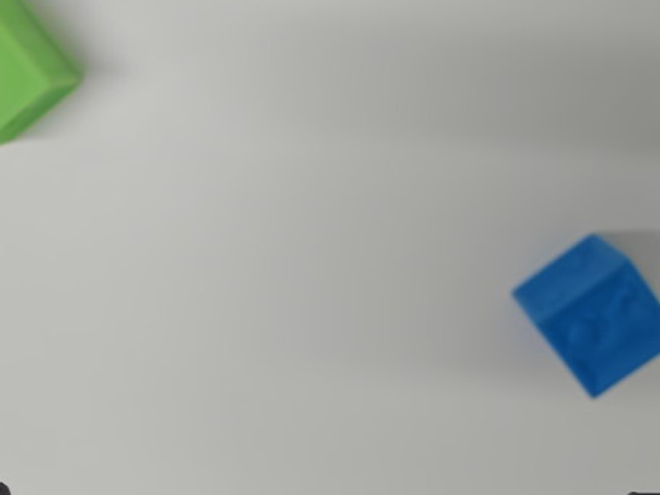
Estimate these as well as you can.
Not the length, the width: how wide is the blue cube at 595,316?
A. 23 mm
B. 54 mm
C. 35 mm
B

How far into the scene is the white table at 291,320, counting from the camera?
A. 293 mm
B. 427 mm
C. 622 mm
B

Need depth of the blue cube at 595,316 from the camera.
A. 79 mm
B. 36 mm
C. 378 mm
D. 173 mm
C

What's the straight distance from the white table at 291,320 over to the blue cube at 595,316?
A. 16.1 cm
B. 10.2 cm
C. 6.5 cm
A

